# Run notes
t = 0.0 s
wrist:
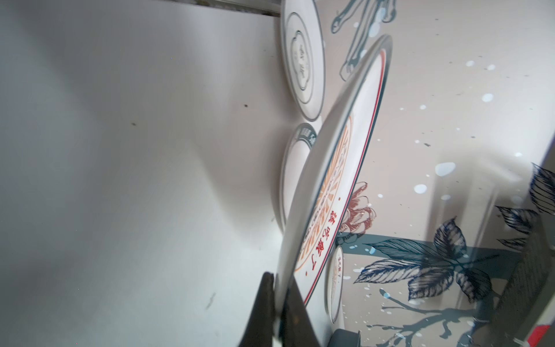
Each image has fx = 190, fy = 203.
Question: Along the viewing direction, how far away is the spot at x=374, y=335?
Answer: Approx. 772 millimetres.

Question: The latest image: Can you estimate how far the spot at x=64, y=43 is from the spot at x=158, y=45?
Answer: Approx. 42 millimetres.

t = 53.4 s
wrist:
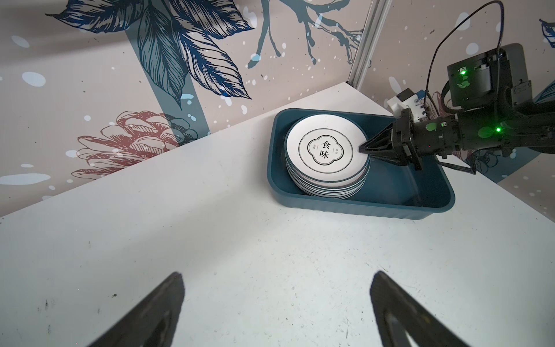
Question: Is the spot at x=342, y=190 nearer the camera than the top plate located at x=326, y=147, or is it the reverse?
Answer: The spot at x=342, y=190.

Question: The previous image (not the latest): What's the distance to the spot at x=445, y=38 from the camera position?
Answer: Approx. 310 millimetres.

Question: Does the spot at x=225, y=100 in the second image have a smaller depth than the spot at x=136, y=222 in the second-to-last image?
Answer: No.

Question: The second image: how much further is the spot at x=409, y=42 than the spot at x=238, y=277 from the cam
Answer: Approx. 226 millimetres.

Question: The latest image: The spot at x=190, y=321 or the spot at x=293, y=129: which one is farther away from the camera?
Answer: The spot at x=293, y=129.

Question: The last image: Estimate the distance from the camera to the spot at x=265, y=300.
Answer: Approx. 314 millimetres.

